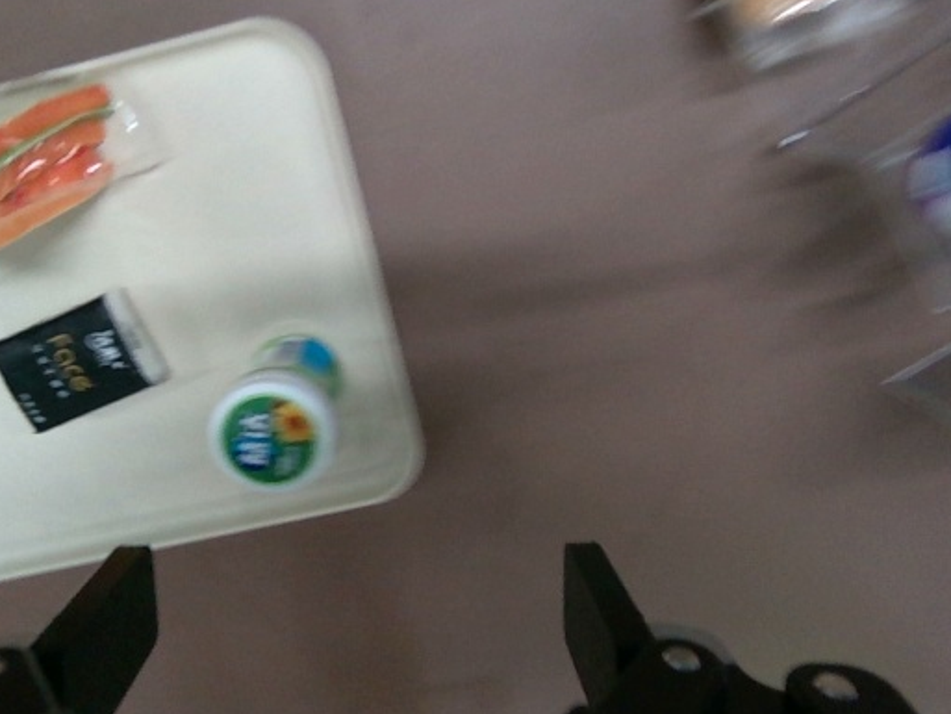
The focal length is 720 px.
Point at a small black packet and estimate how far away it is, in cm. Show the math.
Pixel: (91, 357)
Endpoints: (11, 390), (146, 332)
Span in the image = sqrt((146 - 11)^2 + (390 - 332)^2) = 147 px
Actual span ≈ 7.4 cm
Depth = focal length * actual span / span in the image = 720 * 7.4 / 147 = 36.2 cm
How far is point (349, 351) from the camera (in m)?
0.393
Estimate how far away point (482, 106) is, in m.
0.362
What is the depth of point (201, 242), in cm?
37.7
